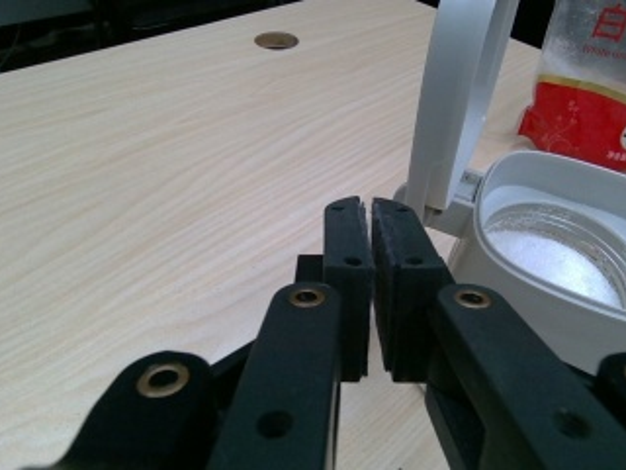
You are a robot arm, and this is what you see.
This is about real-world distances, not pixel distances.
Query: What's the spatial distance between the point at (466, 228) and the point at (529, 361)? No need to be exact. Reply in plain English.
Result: The distance from the point at (466, 228) to the point at (529, 361) is 10 cm.
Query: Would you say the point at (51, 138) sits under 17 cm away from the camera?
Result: no
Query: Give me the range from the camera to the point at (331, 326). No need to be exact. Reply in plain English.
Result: The point at (331, 326) sits 7 cm from the camera.
